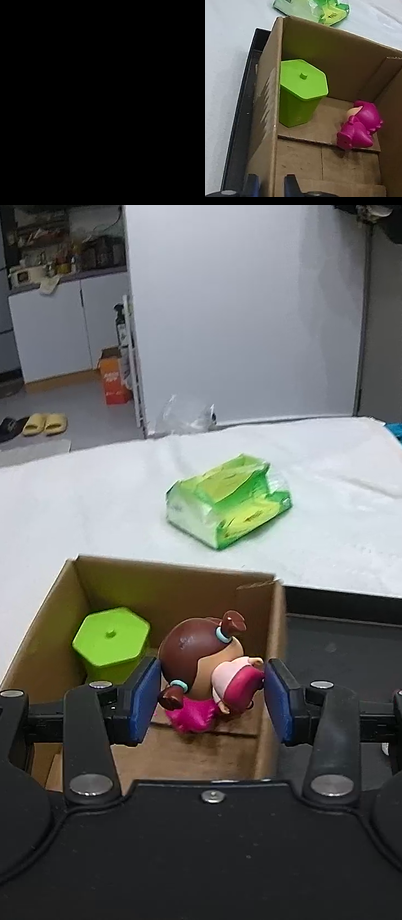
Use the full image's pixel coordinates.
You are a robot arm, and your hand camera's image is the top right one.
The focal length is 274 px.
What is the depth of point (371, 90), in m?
0.306
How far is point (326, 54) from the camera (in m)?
0.269
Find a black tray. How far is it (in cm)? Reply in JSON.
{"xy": [238, 121], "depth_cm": 26.8}
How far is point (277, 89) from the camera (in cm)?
18.3
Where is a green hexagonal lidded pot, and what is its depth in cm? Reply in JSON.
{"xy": [303, 95], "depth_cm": 24.3}
